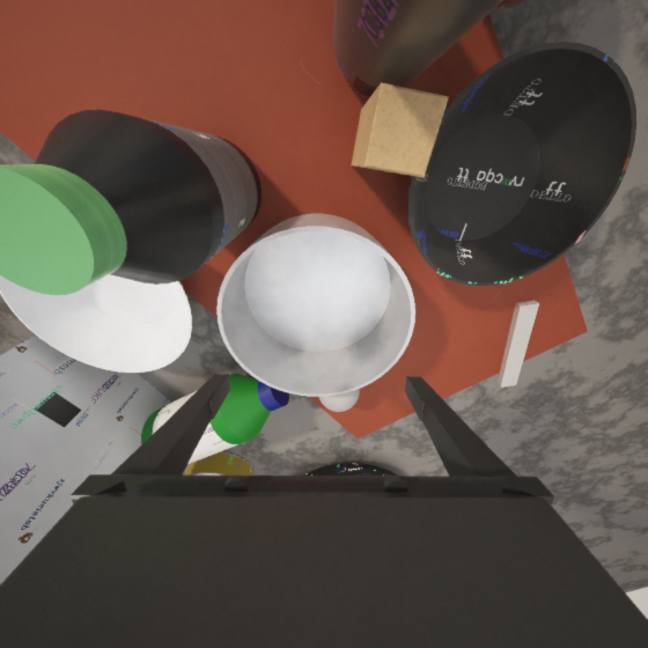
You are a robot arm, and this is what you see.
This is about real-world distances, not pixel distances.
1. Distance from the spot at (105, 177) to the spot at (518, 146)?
21 cm
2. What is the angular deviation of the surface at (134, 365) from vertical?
31 degrees
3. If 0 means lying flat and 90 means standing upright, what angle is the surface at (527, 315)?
0 degrees
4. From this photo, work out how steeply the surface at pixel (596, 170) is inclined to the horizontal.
67 degrees
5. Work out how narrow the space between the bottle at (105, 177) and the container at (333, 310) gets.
1 cm
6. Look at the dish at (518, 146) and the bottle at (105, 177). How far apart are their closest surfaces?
9 cm
